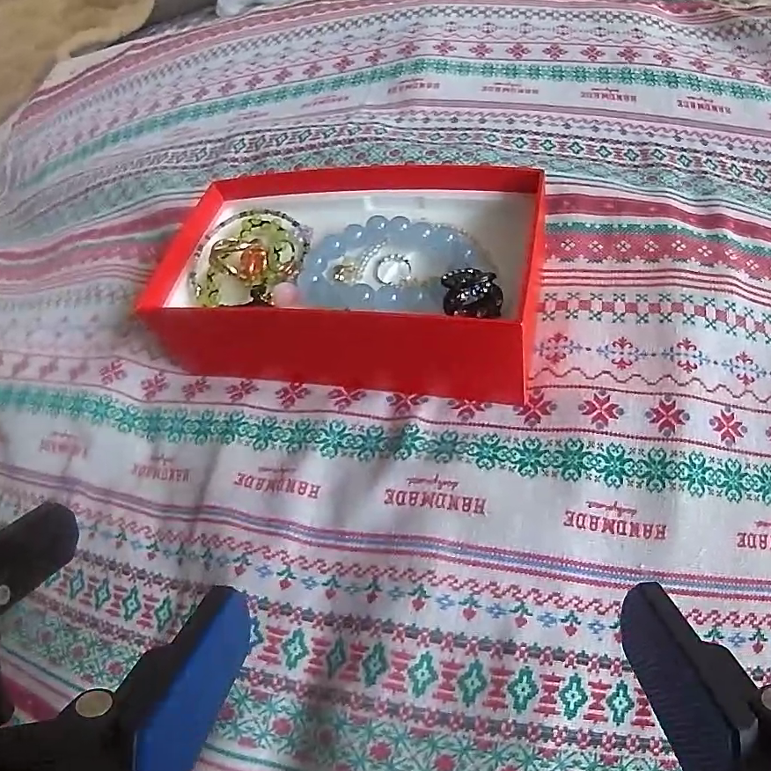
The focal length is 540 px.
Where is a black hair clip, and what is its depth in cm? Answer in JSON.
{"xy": [475, 293], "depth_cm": 19.9}
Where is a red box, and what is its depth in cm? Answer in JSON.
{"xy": [451, 356], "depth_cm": 20.7}
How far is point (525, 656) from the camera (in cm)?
18.0
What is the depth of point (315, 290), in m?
0.222
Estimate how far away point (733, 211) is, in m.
0.251
